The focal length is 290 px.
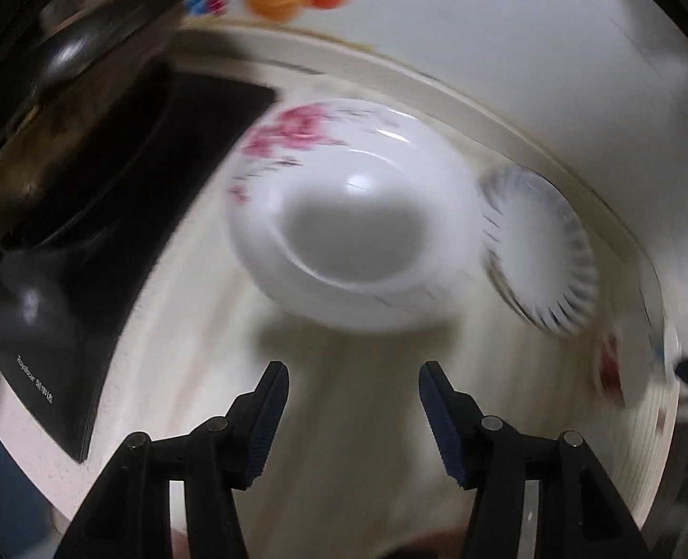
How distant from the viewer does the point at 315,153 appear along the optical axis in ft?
0.893

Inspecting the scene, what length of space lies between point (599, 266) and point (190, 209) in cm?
56.9

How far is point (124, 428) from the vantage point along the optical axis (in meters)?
0.174

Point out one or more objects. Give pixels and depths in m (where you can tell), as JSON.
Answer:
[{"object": "pink-flowered plate", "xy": [350, 219], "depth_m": 0.269}, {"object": "blue-striped plate", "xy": [537, 252], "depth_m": 0.306}, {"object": "black induction cooker", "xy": [89, 233]}]

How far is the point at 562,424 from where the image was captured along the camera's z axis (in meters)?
0.250

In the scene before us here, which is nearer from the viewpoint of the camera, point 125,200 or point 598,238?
point 125,200

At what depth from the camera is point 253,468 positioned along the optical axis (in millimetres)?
64

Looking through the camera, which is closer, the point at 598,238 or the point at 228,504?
the point at 228,504

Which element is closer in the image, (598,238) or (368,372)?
(368,372)

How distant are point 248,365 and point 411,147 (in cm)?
26.5

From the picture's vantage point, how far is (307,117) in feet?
0.879

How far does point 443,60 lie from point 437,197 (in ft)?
0.636

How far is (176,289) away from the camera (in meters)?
0.221

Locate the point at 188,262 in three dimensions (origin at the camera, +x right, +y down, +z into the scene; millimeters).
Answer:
(-136, -16, 230)

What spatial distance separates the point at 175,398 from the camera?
0.639ft

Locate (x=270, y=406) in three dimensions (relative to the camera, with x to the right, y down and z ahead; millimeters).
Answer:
(-25, 43, 89)

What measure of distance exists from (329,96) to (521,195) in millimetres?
283

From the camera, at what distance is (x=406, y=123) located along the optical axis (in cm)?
28.4
